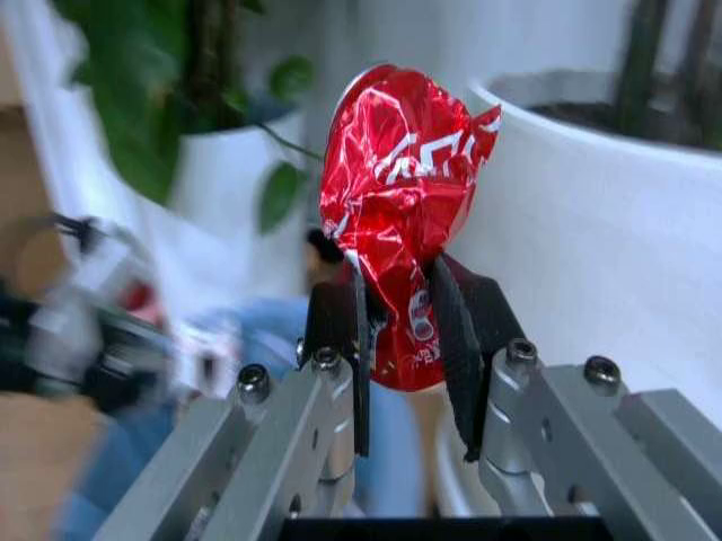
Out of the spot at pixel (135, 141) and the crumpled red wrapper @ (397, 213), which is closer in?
crumpled red wrapper @ (397, 213)
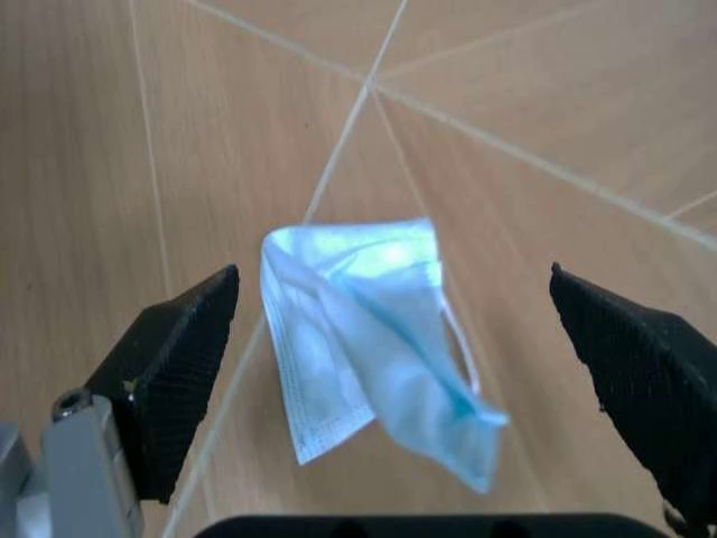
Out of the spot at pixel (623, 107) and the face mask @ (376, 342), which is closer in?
face mask @ (376, 342)
